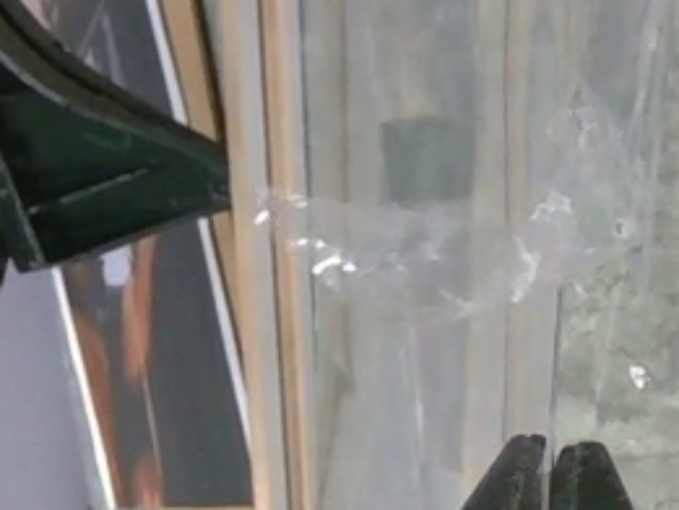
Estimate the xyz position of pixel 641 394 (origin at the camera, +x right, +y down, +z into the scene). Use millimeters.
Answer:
(71, 33, 259)

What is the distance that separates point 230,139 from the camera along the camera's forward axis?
1.498ft

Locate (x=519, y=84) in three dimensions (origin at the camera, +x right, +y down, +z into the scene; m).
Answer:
(0.046, -0.043, 0.286)

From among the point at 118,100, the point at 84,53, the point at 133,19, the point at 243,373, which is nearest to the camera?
the point at 118,100

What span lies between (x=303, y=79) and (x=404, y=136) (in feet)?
0.20

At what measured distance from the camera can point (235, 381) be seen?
1.657 ft

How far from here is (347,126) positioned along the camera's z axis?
14.82 inches

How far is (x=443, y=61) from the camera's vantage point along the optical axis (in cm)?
31.6

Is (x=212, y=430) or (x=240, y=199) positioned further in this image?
(x=212, y=430)

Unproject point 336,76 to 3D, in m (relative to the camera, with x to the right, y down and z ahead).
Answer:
(0.001, -0.057, 0.378)

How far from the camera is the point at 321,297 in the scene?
0.42m

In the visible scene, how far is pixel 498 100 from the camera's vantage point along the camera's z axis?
0.30 meters

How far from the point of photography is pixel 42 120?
0.41 m

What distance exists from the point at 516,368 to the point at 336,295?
112mm

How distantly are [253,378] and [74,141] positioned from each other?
11.6 cm

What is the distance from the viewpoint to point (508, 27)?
0.29 metres

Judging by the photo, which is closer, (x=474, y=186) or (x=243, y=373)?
(x=474, y=186)

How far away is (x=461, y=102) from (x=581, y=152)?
0.05 meters

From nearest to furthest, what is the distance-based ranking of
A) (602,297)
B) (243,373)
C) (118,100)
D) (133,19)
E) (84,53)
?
1. (602,297)
2. (118,100)
3. (243,373)
4. (133,19)
5. (84,53)

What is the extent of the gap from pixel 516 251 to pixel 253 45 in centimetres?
16.3

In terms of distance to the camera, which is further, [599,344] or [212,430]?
[212,430]

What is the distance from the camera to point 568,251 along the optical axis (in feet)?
0.91

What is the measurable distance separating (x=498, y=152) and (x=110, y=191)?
0.583ft
